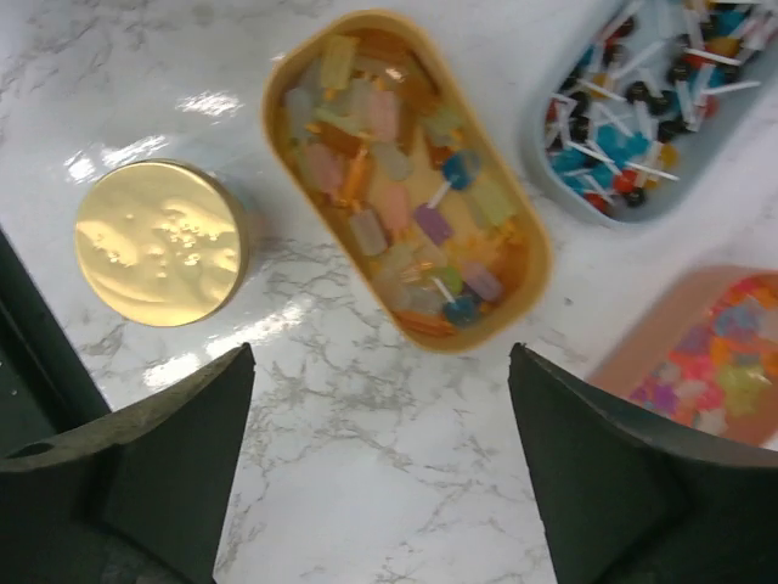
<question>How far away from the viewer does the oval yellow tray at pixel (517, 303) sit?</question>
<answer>28.5cm</answer>
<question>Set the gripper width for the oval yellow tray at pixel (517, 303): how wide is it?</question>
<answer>10.2cm</answer>
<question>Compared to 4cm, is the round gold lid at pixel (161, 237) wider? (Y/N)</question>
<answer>Y</answer>
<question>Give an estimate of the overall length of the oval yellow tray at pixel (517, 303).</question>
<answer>19.0cm</answer>
